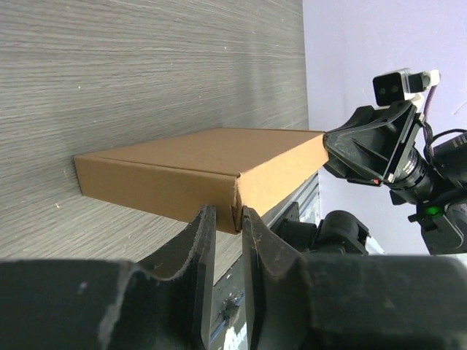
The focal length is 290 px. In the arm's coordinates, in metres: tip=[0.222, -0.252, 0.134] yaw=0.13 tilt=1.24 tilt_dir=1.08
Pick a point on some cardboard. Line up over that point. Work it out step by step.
Cardboard: at (229, 169)
Spot straight below the gripper: (172, 207)
Offset right in the image ≈ 0.004 m
Offset up in the image ≈ 0.022 m
Image right, in the arm's axes = (cos(yaw), sin(yaw)) = (cos(0.13), sin(0.13)) = (0.992, 0.130)
Image up, in the arm's axes = (-sin(yaw), cos(yaw)) = (-0.130, 0.992)
Move = offset right × image right + offset up × image up = 0.004 × (0.992, 0.130) + 0.022 × (-0.130, 0.992) = (0.001, 0.022) m
New position = tip + move = (0.222, -0.252) + (0.001, 0.022) = (0.223, -0.230) m
Length of the move = √(0.001² + 0.022²) = 0.022 m
Lined up already (within 0.02 m)? 0.022 ≥ 0.02, so no
